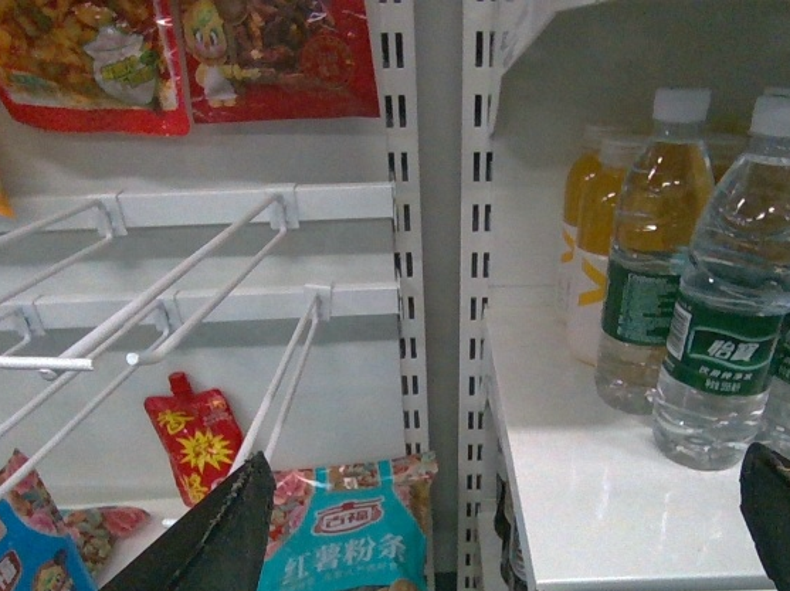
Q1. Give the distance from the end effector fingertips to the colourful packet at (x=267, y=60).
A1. 16.6 inches

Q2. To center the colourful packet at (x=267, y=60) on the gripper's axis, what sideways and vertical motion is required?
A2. left by 5.6 inches, up by 1.7 inches

